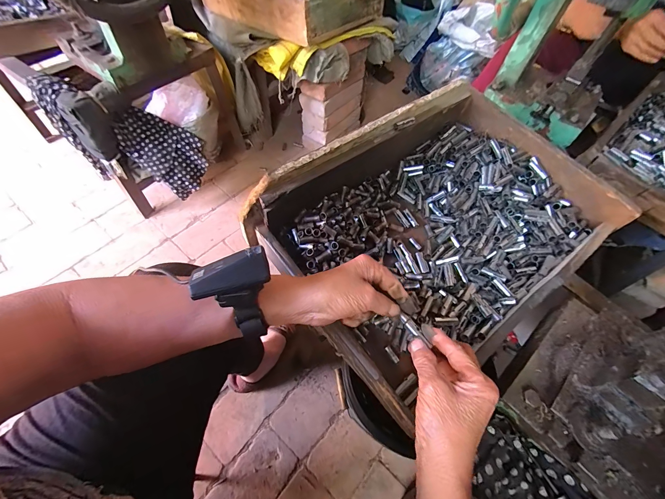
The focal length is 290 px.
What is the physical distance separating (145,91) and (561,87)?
1.006 metres

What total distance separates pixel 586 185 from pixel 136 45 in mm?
945

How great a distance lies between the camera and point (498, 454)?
0.351m

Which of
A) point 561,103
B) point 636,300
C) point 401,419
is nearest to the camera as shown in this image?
point 401,419

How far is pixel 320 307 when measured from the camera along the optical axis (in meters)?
0.291

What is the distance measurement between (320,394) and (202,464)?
286 millimetres

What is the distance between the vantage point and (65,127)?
27.13 inches

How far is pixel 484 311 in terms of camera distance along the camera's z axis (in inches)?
16.62

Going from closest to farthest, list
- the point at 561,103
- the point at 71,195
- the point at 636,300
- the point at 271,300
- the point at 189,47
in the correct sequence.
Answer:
the point at 271,300, the point at 561,103, the point at 636,300, the point at 189,47, the point at 71,195

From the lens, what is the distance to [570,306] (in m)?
0.432

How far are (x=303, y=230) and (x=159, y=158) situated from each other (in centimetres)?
60.4

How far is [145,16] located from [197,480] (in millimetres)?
987

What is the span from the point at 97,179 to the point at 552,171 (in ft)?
4.302

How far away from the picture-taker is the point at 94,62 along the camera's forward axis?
2.222 ft

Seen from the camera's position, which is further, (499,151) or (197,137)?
(197,137)

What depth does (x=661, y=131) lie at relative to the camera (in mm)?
632

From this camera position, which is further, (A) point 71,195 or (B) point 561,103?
(A) point 71,195

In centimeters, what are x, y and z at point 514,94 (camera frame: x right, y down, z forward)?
(41.1, -35.1, 66.3)

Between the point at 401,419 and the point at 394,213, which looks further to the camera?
the point at 394,213

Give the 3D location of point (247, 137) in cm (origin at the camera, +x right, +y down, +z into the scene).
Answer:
(-33.7, -44.4, 116.8)

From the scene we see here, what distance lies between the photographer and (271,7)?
0.765 metres

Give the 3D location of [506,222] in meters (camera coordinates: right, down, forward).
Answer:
(0.296, -0.045, 0.497)

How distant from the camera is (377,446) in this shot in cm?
67.4
